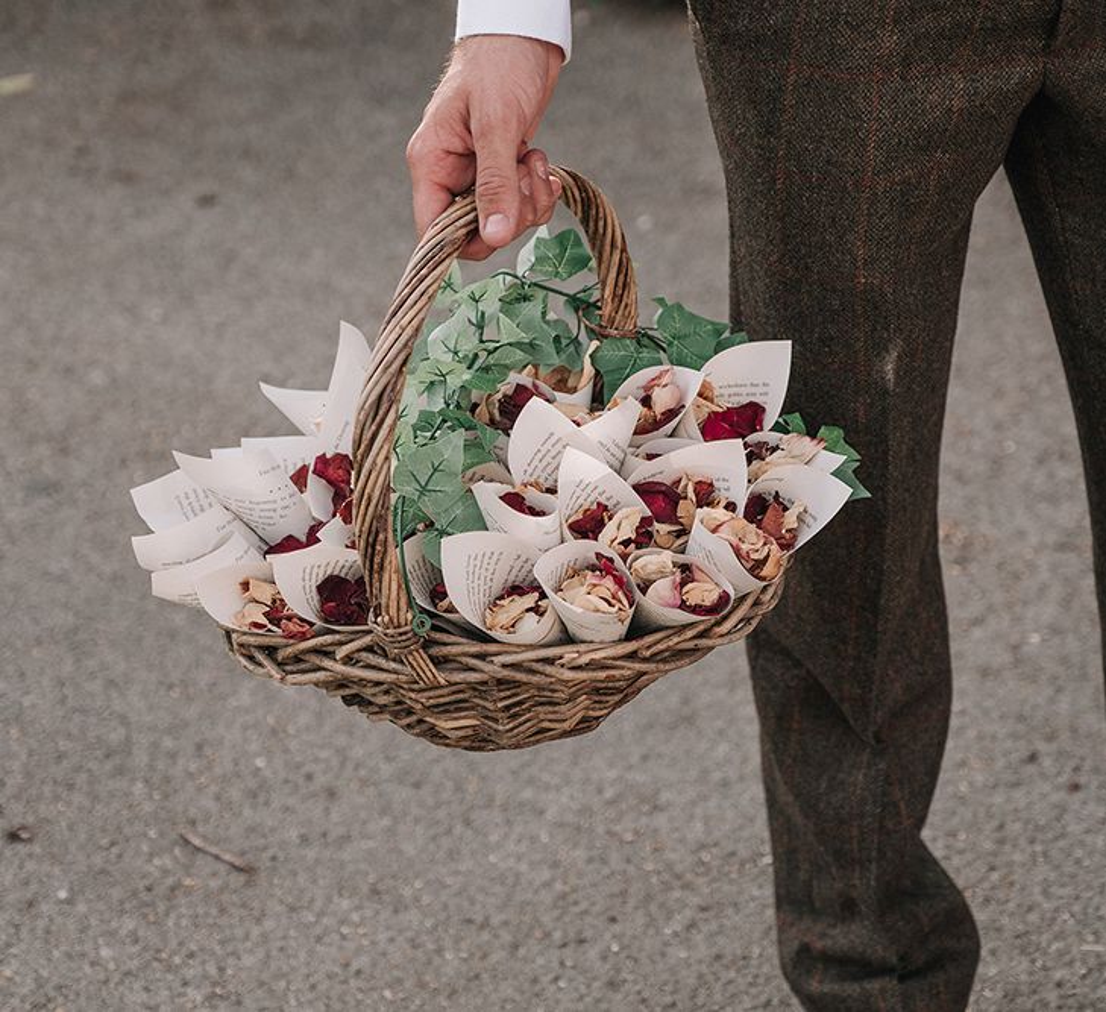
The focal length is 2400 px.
Judging by the image, how wide do you think the wicker basket located at [443, 659] is (metres)? Digits only. 0.34
The rolled paper cone located at [788, 490] is how far from the camera (metres)? Digits only. 1.46
Can you tell how far the wicker basket located at [443, 659] is from the camera (metres)? Digits only. 1.40
